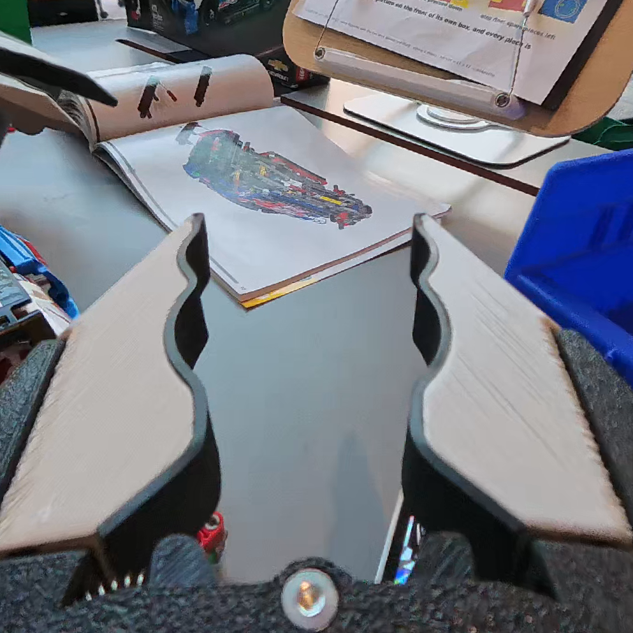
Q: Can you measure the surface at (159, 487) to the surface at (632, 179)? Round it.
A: ~28 centimeters
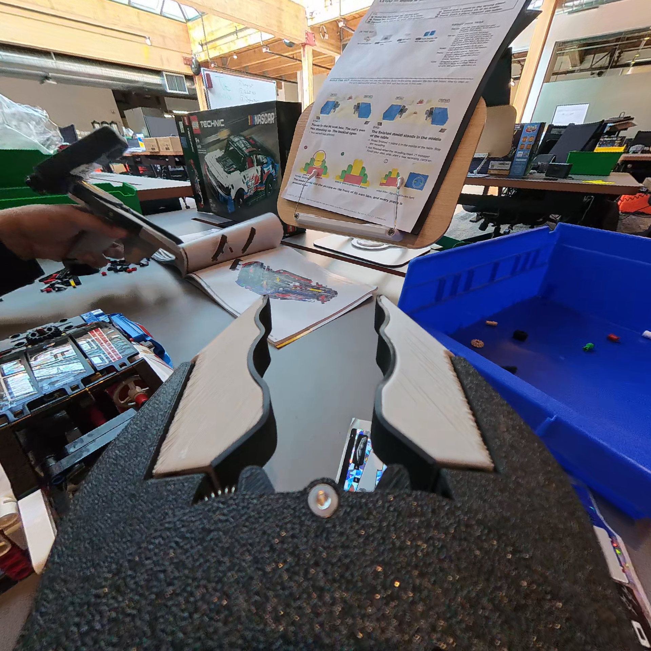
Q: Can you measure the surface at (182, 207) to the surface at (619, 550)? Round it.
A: ~124 centimeters
